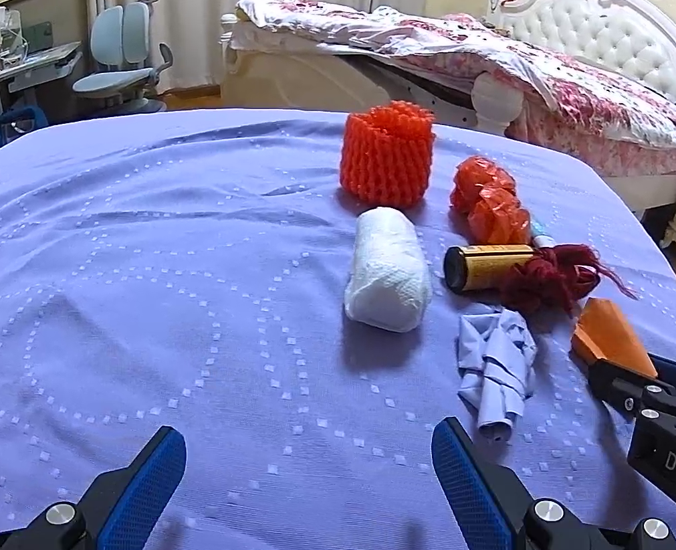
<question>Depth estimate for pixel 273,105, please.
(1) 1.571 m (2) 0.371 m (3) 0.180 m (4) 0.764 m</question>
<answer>(1) 1.571 m</answer>
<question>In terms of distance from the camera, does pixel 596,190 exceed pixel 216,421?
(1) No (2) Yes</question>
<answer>(2) Yes</answer>
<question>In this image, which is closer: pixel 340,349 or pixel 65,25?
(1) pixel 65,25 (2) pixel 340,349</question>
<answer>(2) pixel 340,349</answer>
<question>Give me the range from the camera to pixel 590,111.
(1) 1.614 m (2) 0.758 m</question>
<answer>(2) 0.758 m</answer>
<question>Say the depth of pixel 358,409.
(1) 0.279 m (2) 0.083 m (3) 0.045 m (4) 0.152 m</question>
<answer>(4) 0.152 m</answer>
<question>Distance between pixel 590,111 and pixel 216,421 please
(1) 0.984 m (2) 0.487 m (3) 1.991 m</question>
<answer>(1) 0.984 m</answer>
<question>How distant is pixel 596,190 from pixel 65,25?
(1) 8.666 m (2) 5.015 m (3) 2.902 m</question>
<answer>(3) 2.902 m</answer>
